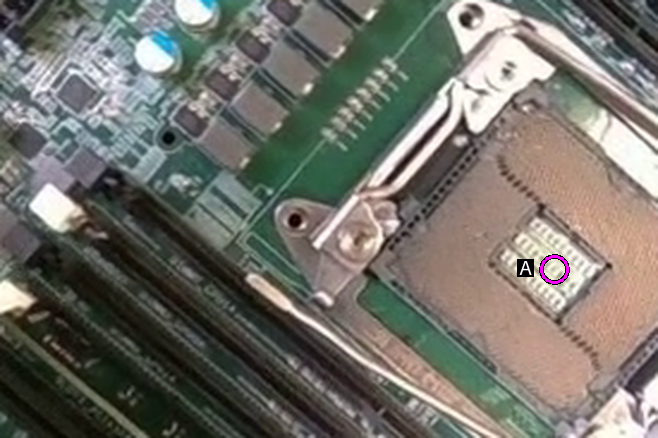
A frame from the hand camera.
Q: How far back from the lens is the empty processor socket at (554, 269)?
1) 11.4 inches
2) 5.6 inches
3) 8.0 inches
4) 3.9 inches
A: 3
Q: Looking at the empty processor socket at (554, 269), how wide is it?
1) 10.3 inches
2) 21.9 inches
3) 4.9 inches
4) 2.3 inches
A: 4
